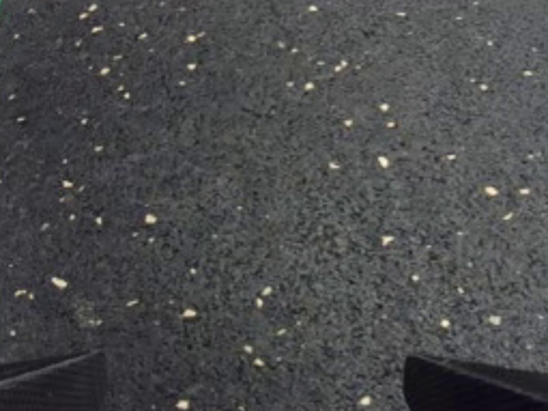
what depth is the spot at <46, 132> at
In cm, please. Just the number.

27.3

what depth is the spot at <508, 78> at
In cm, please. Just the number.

25.9

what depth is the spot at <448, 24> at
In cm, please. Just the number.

27.5

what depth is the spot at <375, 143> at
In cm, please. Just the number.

25.2

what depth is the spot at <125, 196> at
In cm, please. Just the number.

25.4

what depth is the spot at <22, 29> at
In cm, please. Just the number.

30.8

